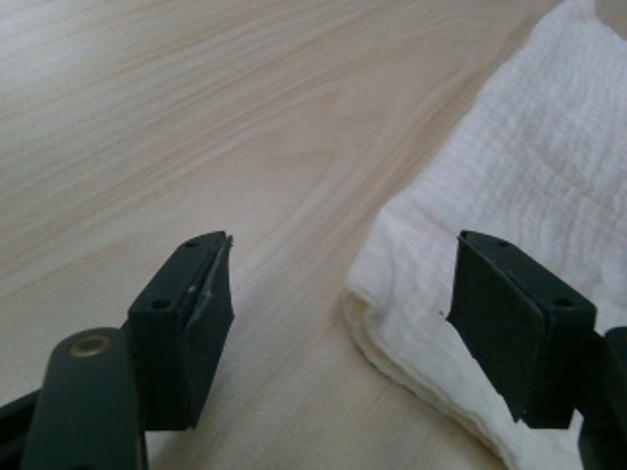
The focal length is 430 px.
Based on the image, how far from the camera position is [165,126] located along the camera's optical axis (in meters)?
0.163

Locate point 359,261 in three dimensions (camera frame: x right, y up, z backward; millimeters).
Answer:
(16, -9, -146)

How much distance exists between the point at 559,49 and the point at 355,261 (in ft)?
0.670

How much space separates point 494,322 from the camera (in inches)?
3.29

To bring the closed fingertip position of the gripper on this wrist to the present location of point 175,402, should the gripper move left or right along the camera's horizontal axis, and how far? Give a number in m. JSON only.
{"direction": "left", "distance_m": 0.029}

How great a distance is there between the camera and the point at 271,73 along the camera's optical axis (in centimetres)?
19.2

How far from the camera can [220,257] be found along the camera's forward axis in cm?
8.8

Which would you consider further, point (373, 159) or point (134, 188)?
point (373, 159)

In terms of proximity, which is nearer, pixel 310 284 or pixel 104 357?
pixel 104 357

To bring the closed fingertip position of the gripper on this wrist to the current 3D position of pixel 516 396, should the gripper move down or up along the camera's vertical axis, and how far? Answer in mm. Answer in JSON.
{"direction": "down", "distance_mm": 22}

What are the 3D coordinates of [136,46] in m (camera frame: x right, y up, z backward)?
(-0.076, 0.081, -0.179)

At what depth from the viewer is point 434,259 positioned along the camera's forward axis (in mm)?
157

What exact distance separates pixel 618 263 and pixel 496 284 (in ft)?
0.489

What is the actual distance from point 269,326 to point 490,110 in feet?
0.477

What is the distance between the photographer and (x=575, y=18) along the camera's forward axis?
0.904 ft

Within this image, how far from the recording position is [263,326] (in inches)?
5.34

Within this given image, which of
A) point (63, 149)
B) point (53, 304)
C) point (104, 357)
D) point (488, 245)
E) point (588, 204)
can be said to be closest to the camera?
point (104, 357)

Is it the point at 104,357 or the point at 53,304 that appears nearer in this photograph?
the point at 104,357

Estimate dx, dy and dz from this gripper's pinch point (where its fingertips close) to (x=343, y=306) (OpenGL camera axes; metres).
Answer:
(0.004, -0.017, -0.030)

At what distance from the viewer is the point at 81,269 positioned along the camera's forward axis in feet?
0.421

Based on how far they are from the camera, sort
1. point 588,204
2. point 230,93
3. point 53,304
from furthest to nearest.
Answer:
point 588,204
point 230,93
point 53,304

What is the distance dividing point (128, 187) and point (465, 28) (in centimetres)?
22.0

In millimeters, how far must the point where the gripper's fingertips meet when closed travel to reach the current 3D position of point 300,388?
44

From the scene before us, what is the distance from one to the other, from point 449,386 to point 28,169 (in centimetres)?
15.6

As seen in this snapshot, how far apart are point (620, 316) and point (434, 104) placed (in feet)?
0.405

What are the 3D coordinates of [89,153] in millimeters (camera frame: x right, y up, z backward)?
(-80, 29, -148)

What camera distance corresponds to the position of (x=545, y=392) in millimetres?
72
